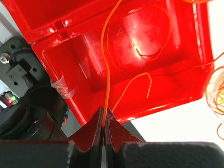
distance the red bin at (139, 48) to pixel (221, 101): 6.4 inches
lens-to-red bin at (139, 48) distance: 9.2 inches
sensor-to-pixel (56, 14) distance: 8.2 inches
